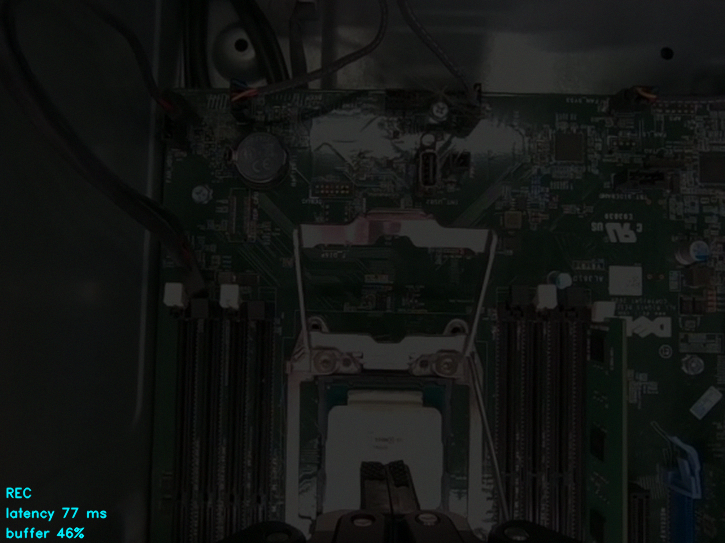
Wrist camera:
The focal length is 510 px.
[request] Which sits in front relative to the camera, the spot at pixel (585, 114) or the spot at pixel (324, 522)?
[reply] the spot at pixel (324, 522)
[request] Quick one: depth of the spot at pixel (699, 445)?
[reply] 7.8 inches
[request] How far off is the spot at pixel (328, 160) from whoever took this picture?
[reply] 8.1 inches
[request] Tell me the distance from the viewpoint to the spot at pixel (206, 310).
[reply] 7.2 inches
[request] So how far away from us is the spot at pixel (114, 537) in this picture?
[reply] 7.2 inches
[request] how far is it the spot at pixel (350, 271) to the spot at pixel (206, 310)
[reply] 2.2 inches
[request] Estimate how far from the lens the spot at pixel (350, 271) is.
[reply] 8.0 inches
